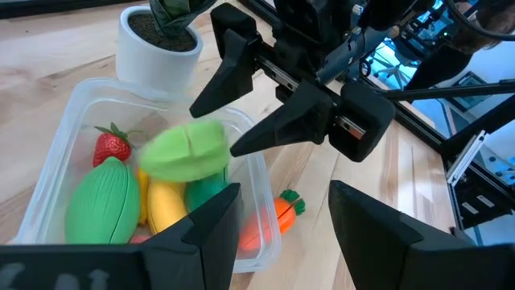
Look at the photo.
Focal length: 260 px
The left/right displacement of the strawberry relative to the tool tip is 14.5 cm left.
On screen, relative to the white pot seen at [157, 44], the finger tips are lower.
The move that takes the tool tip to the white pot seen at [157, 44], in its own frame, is 12.8 cm left, 6.5 cm up and 21.9 cm forward.
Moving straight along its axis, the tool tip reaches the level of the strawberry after 12.2 cm.
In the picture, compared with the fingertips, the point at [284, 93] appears higher.
